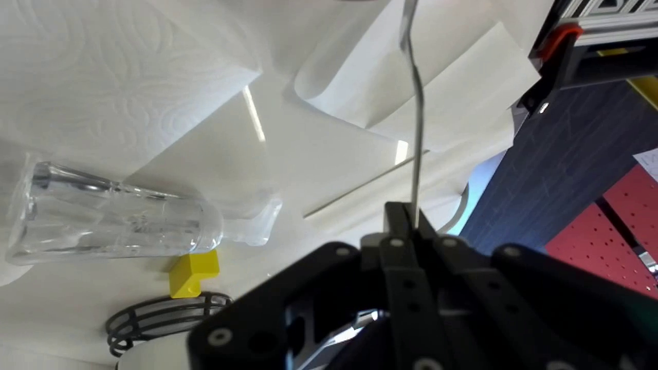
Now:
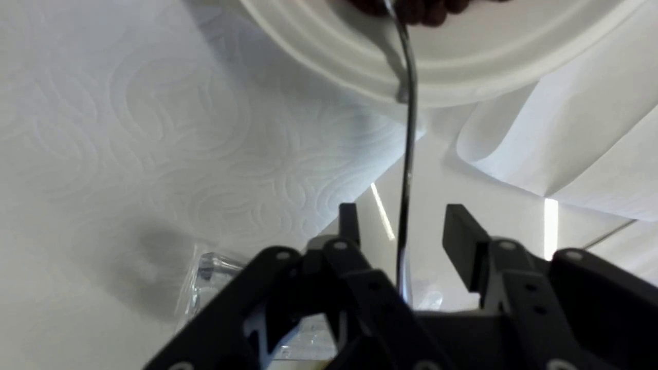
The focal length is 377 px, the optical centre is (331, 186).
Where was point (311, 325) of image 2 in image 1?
[160, 228]
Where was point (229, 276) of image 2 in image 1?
[72, 186]
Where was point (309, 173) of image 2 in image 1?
[152, 97]
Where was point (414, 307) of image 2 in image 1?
[258, 211]
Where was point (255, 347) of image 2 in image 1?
on the gripper
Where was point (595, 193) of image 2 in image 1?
[399, 130]
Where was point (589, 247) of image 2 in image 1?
[397, 168]
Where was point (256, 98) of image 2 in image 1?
[89, 21]
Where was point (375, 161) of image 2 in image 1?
[216, 93]
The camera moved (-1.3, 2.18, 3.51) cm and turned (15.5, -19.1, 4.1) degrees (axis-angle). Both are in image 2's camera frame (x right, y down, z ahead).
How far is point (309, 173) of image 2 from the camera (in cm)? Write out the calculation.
Same point in image 1: (152, 97)
Lens distortion: small
Without the rotation = (152, 97) rotated by (-15.5, 19.1, -4.1) degrees = (290, 212)
Shift in y = 212 − 173 = 39 px
Pixels from centre = 212 − 186 = 26 px
Depth = (focal length × move down − pixels from centre × move ahead) / shift = (377 × 2.18 − 26 × 3.51) / 39 = (821.86 − 91.26) / 39 = 730.6 / 39 = 18.7 cm
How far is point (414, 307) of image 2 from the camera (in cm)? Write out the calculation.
Same point in image 1: (258, 211)
Lens distortion: small
Without the rotation = (258, 211) rotated by (-15.5, 19.1, -4.1) degrees = (391, 319)
Shift in x = 391 − 414 = -23 px
Pixels from centre = 391 − 331 = 60 px
Depth = (focal length × move right − pixels from centre × move ahead) / shift = (377 × (-1.3) − 60 × 3.51) / (-23) = (-490.1 − 210.6) / (-23) = -700.7 / (-23) = 30.5 cm
